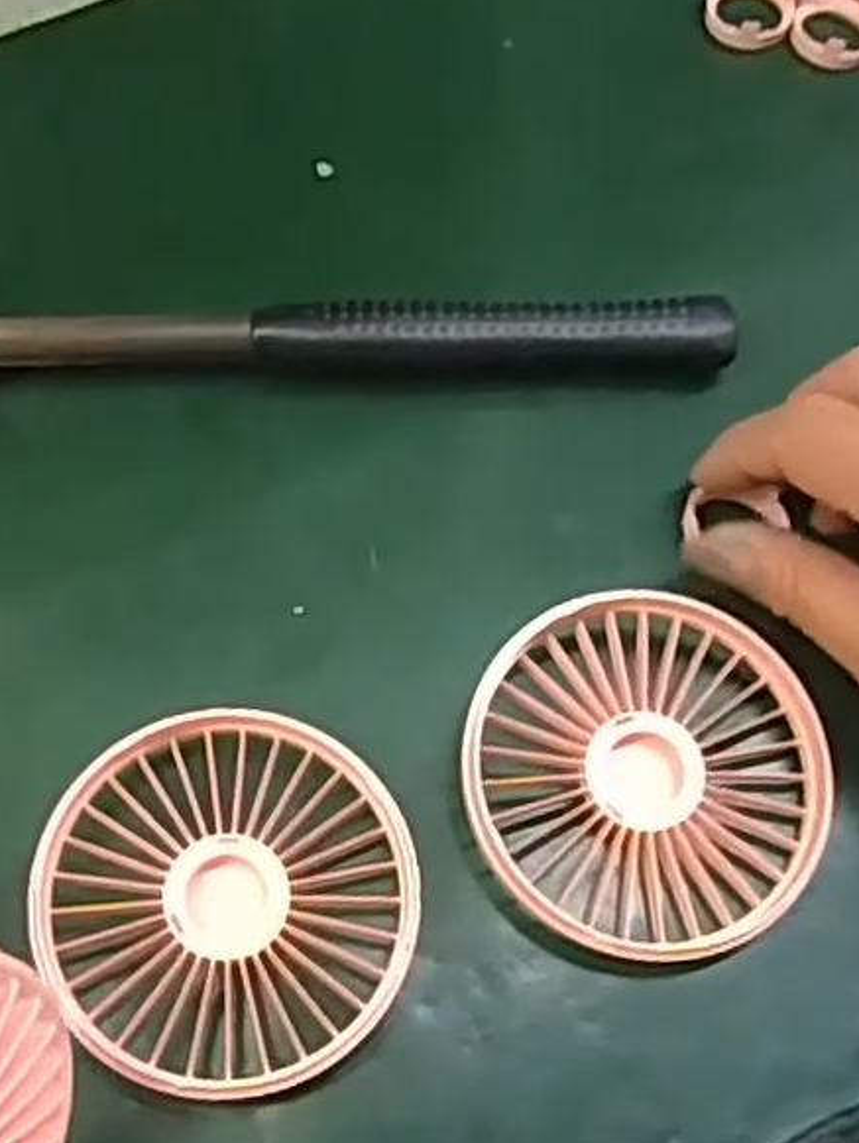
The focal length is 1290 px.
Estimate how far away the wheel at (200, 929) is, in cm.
30.9
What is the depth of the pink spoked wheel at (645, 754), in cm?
31.8
